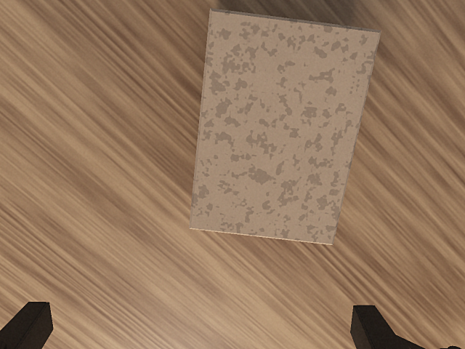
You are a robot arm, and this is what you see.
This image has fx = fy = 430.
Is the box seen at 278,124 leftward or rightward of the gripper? right
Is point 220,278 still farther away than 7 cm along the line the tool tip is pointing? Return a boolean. false
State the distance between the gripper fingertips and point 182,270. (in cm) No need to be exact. 6 cm
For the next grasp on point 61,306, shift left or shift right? left
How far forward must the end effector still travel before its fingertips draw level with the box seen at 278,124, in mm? 17 mm
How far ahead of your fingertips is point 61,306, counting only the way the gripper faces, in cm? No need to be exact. 6 cm
